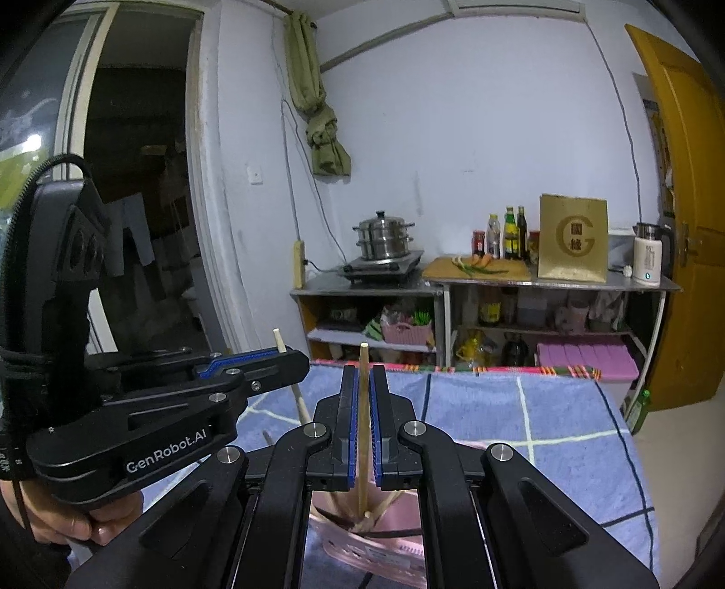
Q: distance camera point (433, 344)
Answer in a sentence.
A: The camera is 117.6 centimeters from point (433, 344).
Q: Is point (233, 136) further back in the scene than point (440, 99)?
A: no
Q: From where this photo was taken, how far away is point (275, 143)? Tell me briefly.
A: Approximately 117.9 centimeters.
